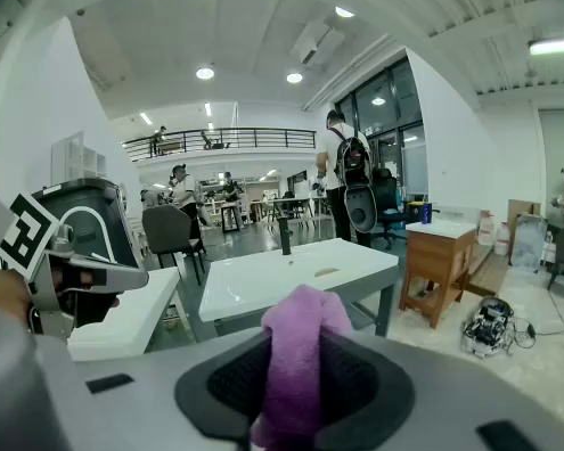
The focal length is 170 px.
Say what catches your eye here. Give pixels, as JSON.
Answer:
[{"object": "purple cloth", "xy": [297, 386]}]

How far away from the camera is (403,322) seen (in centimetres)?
99.2

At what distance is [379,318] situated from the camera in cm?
61.7

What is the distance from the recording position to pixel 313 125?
6200mm

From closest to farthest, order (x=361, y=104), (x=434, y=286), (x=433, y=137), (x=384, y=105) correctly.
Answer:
(x=434, y=286) → (x=433, y=137) → (x=384, y=105) → (x=361, y=104)

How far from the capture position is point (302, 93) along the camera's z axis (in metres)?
5.33

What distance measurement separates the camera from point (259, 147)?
5.41 meters

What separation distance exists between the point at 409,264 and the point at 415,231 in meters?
0.26

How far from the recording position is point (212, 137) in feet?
17.57

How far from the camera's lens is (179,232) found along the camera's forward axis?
1.32 meters

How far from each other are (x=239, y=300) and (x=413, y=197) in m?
4.42

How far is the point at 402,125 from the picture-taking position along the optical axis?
322.3 centimetres

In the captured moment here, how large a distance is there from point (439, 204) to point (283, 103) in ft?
19.37

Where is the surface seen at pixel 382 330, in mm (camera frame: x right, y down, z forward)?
(441, 465, 604)

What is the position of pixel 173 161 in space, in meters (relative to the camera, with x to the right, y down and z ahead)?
(-3.201, -1.931, 4.588)

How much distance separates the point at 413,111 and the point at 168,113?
6.99 meters

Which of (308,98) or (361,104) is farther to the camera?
(308,98)
